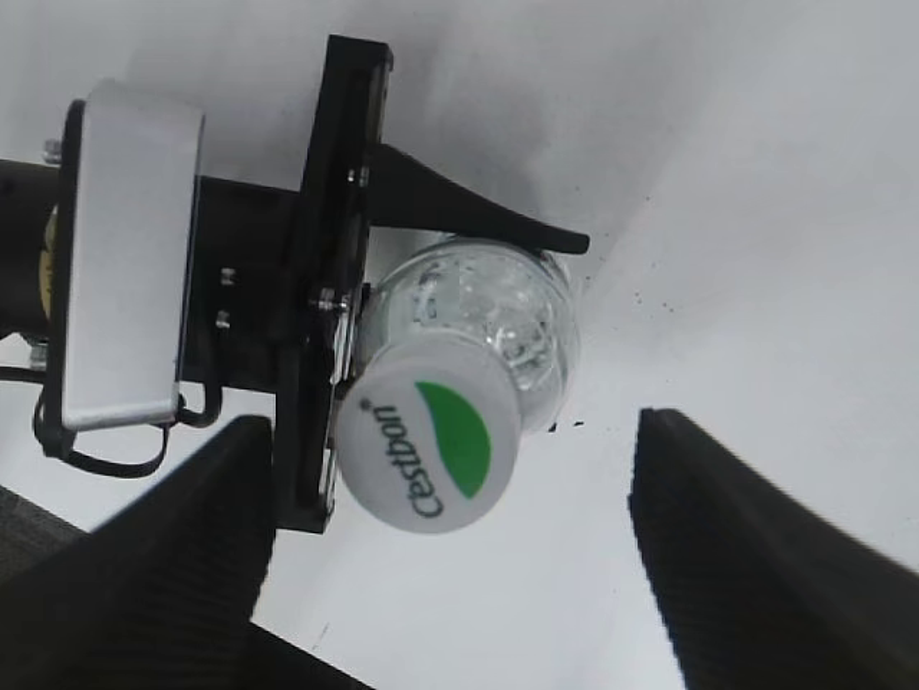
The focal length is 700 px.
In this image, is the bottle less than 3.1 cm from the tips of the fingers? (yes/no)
Yes

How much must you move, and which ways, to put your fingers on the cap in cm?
0.5 cm to the left / 0.8 cm up / 0.1 cm forward

